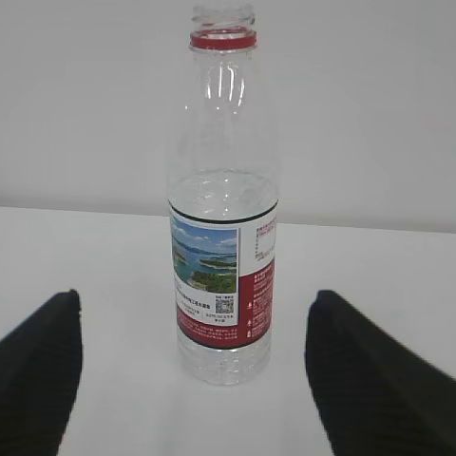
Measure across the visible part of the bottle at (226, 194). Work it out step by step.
Physical size ≈ 6.0 cm
Endpoints: (167, 194), (277, 194)
Size in pixels = 277 − 167 = 110 px
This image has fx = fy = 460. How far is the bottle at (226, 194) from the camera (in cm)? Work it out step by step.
Distance = focal length × physical size / size in pixels = 460 × 6.0 / 110 = 25.1 cm
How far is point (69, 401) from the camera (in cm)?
10.4
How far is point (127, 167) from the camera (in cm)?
49.7
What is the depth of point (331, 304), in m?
0.103
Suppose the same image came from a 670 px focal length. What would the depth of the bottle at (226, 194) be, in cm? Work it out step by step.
Distance = focal length × physical size / size in pixels = 670 × 6.0 / 110 = 36.5 cm
